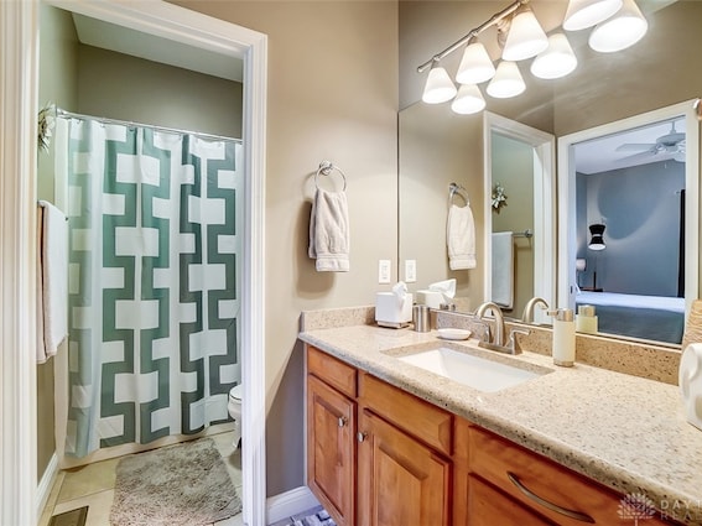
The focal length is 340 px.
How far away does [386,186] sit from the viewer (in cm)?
185

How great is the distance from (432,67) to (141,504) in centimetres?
252

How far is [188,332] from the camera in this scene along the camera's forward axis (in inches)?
92.4

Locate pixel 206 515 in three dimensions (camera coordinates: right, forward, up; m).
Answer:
(-0.67, 1.60, -1.17)

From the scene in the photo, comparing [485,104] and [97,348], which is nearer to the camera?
[485,104]

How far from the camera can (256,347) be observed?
1.51 meters

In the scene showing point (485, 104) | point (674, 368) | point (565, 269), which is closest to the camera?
point (674, 368)

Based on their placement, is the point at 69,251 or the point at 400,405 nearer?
the point at 400,405

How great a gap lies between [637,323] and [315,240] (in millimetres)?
1205

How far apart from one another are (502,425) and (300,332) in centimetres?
108

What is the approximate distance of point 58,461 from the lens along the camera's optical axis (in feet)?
6.35

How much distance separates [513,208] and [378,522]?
4.12 feet

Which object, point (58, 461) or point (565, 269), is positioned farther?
point (58, 461)

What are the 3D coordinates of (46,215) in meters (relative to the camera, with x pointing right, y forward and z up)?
(-1.19, 1.37, 0.18)

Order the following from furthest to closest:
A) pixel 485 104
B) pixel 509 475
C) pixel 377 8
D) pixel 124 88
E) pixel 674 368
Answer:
1. pixel 124 88
2. pixel 377 8
3. pixel 485 104
4. pixel 674 368
5. pixel 509 475

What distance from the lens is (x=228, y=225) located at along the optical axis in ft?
8.06

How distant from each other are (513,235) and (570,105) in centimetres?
50

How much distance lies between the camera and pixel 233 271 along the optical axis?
2490 millimetres

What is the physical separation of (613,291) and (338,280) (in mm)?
1108

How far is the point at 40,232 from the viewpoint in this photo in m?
1.36

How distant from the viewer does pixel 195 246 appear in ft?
7.76

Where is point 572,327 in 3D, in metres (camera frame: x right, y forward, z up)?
(0.68, 1.04, -0.20)

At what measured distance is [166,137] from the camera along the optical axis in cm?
228
